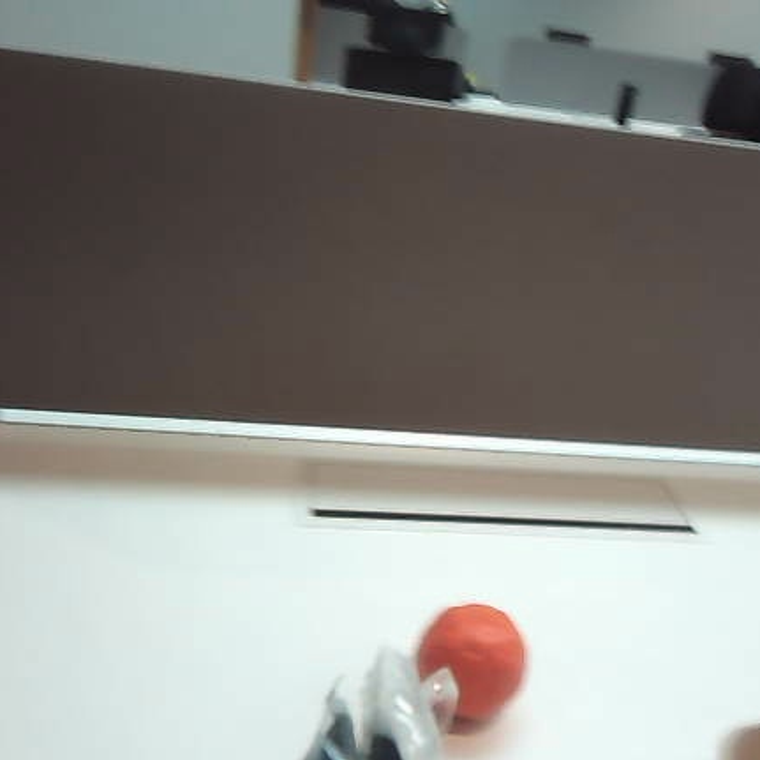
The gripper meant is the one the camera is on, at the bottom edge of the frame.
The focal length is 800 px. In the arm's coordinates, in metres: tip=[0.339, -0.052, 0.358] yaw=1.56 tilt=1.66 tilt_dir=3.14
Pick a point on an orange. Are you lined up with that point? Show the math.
Orange: pixel (476, 642)
Spot straight below the gripper: below the image
Gap right in the image ≈ 0.058 m
Gap up in the image ≈ 0.334 m
Image right, in the arm's axes = (cos(yaw), sin(yaw)) = (cos(1.56), sin(1.56)) = (0.011, 1.000)
Image up, in the arm's axes = (-sin(yaw), cos(yaw)) = (-1.000, 0.011)
Move = gap right × image right + gap up × image up = 0.058 × (0.011, 1.000) + 0.334 × (-1.000, 0.011) = (-0.333, 0.062) m
Goal = tip + move = (0.339, -0.052) + (-0.333, 0.062) = (0.006, 0.010) m
Length of the move = √((-0.333)² + 0.062²) = 0.339 m
Lined up (within 0.02 m)? 0.339 ≥ 0.02, so no
